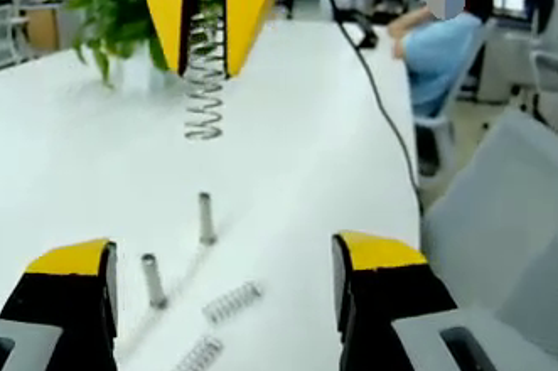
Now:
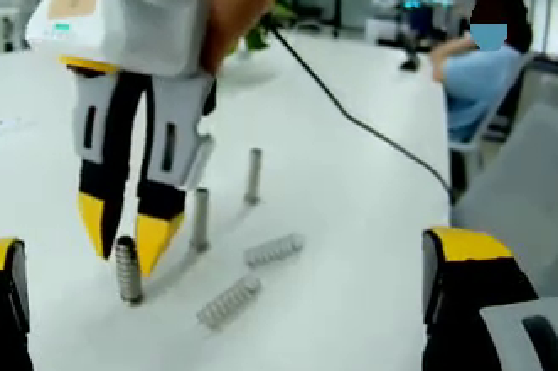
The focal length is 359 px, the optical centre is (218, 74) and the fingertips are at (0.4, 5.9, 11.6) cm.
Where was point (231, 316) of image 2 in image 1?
out of view
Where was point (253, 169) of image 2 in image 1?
[203, 213]
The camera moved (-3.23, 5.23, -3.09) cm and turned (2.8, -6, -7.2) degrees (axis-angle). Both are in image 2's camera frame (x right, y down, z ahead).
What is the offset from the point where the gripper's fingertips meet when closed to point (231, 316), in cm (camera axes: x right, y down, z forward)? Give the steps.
Match in image 1: out of view, so can't triangulate
Depth ≈ 20.6 cm
Right of the camera ≈ 0.9 cm
Down from the camera ≈ 16.7 cm
From the fingertips = (right, down, depth) - fingertips = (0.9, 16.7, 20.6) - (0.4, 5.9, 11.6) = (0.5, 10.8, 9.0) cm
Between the fingers? no
